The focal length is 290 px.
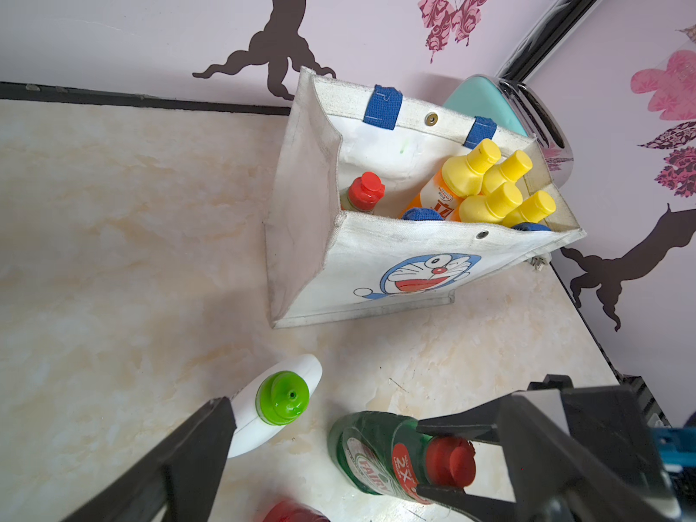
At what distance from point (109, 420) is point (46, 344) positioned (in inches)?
3.63

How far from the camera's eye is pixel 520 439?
0.078 meters

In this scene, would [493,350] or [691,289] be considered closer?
[493,350]

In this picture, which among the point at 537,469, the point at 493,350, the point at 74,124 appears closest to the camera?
the point at 537,469

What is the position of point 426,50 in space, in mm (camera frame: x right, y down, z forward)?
(170, -424, 603)

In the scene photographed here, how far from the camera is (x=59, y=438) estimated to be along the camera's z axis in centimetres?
28.0

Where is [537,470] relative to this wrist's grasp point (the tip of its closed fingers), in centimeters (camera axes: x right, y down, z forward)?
(4.1, 0.1, -2.6)

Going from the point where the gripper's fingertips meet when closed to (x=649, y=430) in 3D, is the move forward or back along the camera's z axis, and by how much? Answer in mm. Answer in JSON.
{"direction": "forward", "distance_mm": 52}

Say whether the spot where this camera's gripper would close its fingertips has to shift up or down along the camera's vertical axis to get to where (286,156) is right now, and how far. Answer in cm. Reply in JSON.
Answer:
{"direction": "up", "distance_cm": 15.2}

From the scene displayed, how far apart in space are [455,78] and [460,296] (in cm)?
52.5

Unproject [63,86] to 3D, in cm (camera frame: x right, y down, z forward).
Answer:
(-39.2, -22.6, 41.6)

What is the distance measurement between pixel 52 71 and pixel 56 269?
26.7 centimetres

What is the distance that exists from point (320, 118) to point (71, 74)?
1.351 ft

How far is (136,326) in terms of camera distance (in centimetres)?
33.2

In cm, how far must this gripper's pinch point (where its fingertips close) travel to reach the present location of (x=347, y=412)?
31.4

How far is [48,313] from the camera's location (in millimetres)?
310

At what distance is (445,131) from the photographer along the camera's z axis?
1.091 ft

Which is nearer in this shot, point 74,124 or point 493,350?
point 74,124

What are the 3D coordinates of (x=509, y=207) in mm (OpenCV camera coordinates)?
(169, -52, 294)

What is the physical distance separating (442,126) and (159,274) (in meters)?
0.370

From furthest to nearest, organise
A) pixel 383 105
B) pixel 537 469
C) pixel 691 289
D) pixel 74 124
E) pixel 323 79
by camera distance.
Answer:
pixel 691 289 → pixel 74 124 → pixel 383 105 → pixel 323 79 → pixel 537 469

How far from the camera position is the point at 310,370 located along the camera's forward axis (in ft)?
0.774

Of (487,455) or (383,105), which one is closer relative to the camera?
(383,105)

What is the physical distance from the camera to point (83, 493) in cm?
27.3

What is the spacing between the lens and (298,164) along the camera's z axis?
0.298m

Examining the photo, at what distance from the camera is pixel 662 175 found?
1.829 ft

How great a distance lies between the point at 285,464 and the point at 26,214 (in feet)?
1.246
